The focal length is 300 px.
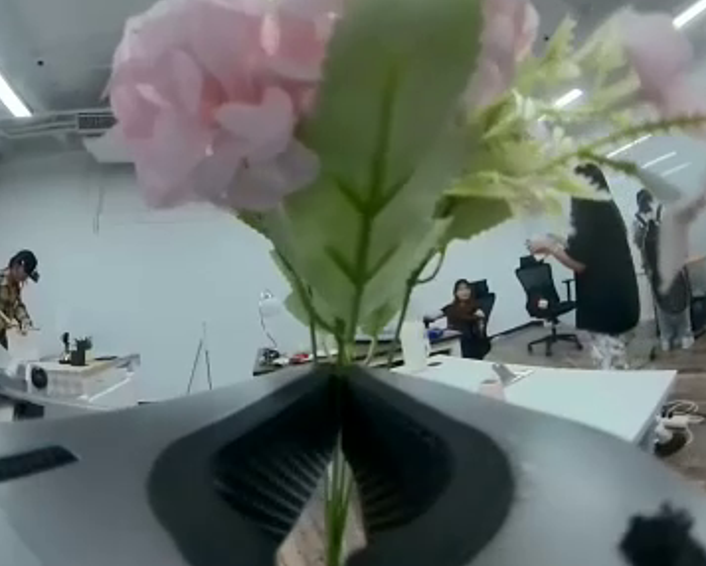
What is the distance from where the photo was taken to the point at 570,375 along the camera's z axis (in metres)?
0.77

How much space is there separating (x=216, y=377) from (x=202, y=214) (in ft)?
6.22

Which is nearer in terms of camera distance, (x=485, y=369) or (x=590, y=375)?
(x=590, y=375)

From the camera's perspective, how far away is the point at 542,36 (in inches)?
100.41

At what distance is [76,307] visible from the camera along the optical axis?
2736 mm

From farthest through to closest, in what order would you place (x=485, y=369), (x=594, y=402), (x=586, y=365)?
(x=586, y=365), (x=485, y=369), (x=594, y=402)

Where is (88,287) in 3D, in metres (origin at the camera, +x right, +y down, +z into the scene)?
(-3.037, 0.207, 2.795)

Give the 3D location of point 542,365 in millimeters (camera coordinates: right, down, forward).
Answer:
(2084, 981, 3072)

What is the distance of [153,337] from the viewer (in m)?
3.03

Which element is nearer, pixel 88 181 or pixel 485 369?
pixel 485 369

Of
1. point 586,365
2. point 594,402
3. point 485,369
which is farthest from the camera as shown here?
point 586,365

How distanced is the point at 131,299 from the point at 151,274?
37.6 cm

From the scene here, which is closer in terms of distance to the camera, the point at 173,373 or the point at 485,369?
the point at 485,369

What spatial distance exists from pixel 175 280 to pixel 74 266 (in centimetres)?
129.0

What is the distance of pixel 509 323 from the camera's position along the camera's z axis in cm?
468.3

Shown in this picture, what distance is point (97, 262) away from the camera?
9.336ft

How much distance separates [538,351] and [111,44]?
5.80m

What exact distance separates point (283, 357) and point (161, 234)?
2.51 metres

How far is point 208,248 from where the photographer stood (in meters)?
3.28

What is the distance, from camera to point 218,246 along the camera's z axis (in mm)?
3315

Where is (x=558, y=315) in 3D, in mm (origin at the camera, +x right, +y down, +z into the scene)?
(2524, 495, 3366)

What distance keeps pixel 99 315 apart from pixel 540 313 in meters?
5.26

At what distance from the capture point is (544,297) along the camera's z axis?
11.683 ft
